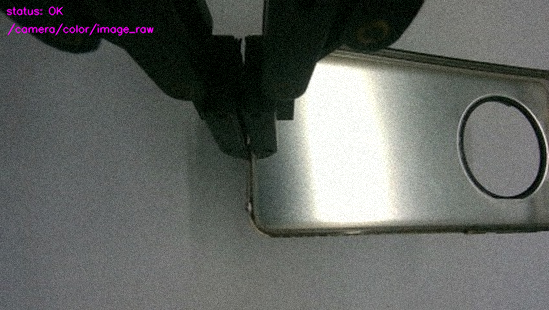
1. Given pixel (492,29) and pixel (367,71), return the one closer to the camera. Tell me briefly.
Pixel (367,71), by the look of it.
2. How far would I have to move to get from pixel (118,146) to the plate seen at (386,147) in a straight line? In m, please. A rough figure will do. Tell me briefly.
Close to 0.12 m.
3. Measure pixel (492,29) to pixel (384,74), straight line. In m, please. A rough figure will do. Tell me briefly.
Around 0.24 m.
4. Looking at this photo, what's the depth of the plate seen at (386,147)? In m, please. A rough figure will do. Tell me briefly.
Roughly 0.11 m.
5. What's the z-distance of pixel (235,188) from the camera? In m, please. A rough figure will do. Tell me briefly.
It's 0.15 m away.
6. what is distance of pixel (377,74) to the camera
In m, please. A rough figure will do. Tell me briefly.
Roughly 0.12 m.
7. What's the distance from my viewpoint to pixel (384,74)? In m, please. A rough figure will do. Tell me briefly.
Estimated at 0.12 m.
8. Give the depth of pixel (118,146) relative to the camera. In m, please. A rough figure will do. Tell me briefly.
Maybe 0.12 m.
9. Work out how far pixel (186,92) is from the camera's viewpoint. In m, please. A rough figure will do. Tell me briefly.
0.07 m, roughly.
